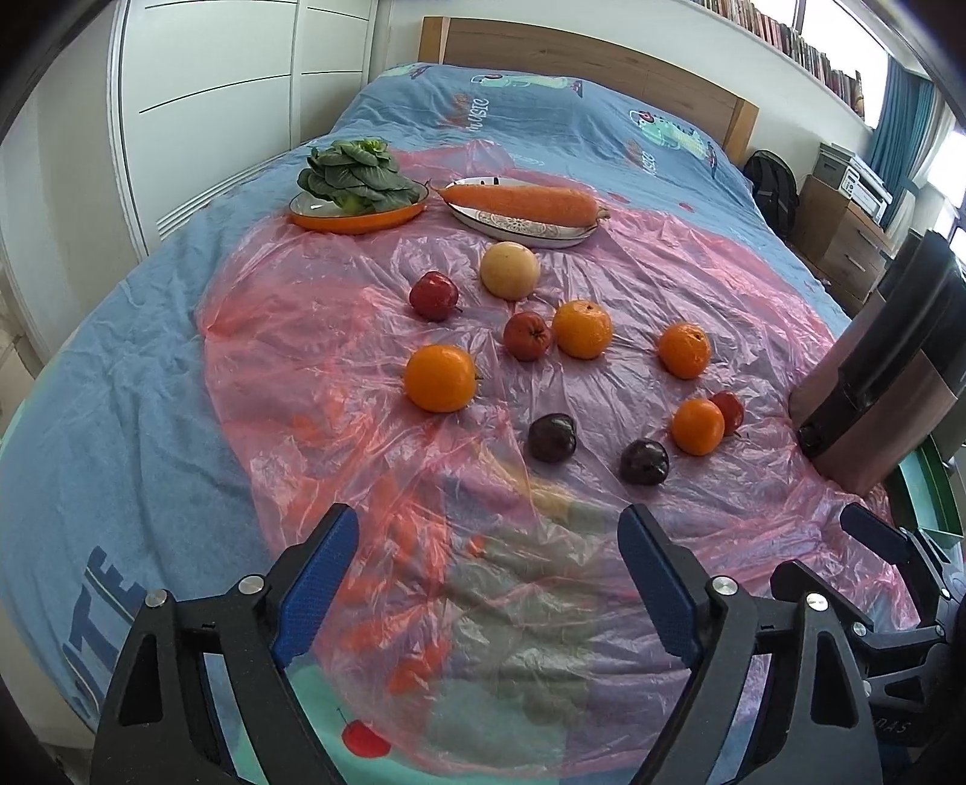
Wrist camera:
**If the two vertical halves of the frame changed places, would the part of the orange dish at [310, 214] be found to the right of the centre line?**
yes

**If you guide a person sharing the camera's view toward the orange dish at [310, 214] by clock directions, with 12 straight ahead, is it closer to 3 o'clock or 9 o'clock?**
9 o'clock

